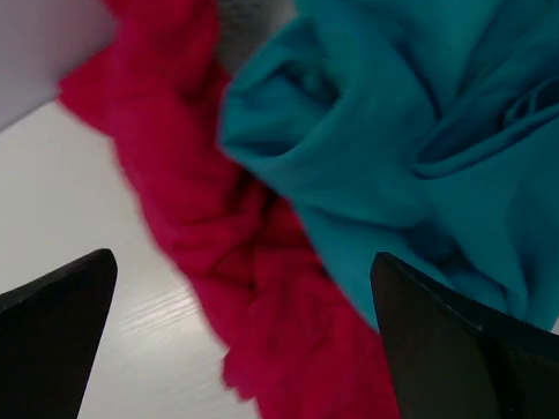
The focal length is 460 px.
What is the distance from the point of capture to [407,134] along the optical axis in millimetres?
223

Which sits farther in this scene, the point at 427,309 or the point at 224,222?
the point at 224,222

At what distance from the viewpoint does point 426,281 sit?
0.12 meters

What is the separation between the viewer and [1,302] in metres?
0.10

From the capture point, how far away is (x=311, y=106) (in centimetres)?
23.5

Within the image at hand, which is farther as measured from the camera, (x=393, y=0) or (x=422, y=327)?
(x=393, y=0)

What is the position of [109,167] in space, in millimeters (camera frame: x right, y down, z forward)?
(-138, -34, 361)

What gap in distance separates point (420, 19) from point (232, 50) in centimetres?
15.1

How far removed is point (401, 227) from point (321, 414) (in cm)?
11.0

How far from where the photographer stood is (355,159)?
0.23 meters

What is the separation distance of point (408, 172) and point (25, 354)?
7.45 inches

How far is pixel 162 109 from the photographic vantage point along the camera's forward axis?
0.24m

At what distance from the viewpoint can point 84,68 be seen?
338 mm

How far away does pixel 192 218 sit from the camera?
0.800 ft

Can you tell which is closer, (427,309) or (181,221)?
(427,309)

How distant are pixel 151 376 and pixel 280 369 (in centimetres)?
16.9

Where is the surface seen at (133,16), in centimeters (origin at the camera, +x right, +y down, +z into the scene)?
(-8.0, -10.6, 24.3)

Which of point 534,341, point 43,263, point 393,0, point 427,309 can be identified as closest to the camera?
point 534,341

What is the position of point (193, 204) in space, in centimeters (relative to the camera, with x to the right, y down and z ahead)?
(-4.7, -0.3, 24.4)

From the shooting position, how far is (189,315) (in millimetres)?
352

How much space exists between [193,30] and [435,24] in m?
0.13

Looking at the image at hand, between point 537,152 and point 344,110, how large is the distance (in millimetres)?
92

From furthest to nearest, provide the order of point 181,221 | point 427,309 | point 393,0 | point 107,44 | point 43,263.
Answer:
point 43,263 > point 107,44 > point 181,221 > point 393,0 > point 427,309
